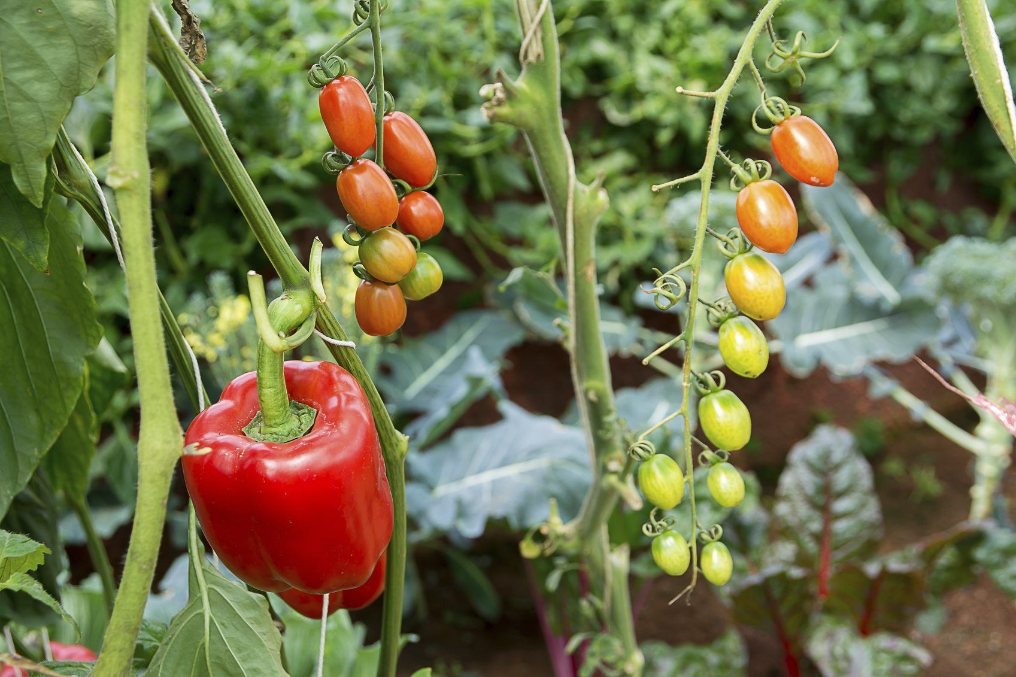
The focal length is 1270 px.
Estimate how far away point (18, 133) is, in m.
0.469
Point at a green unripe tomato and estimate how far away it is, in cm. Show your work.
Position in the image: (725, 420)
Edges: (710, 392), (740, 448)
Span in the image = √((740 − 710)² + (448 − 392)²) = 64 px
Real span ≈ 2.7 cm
Distance = focal length × real span ÷ span in the image = 1270 × 2.7 ÷ 64 = 53.6 cm
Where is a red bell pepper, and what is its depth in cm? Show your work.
Position in the image: (293, 485)
Edges: (254, 373), (319, 613)
Span in the image = √((319 − 254)² + (613 − 373)²) = 249 px
Real span ≈ 9.7 cm
Distance = focal length × real span ÷ span in the image = 1270 × 9.7 ÷ 249 = 49.5 cm
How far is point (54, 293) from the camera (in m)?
0.562
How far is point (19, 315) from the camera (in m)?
0.565
